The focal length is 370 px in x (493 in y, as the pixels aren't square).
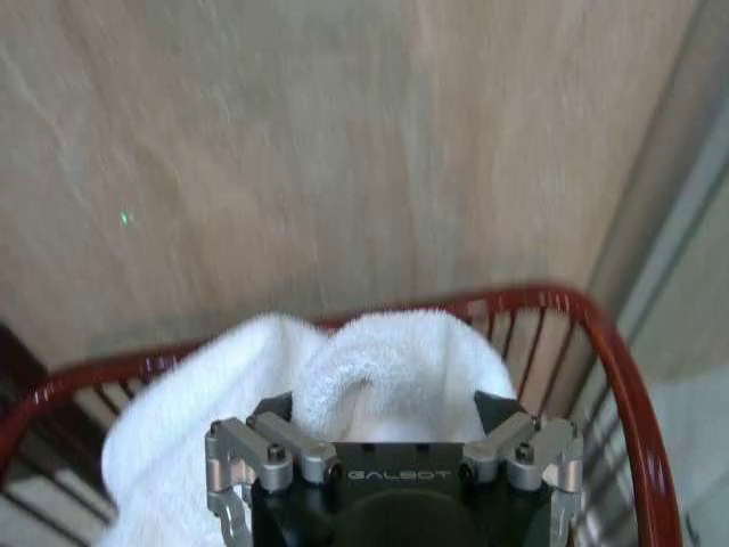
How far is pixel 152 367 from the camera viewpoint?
0.846 feet

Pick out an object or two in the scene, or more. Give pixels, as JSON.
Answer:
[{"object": "towel", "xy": [342, 389]}]
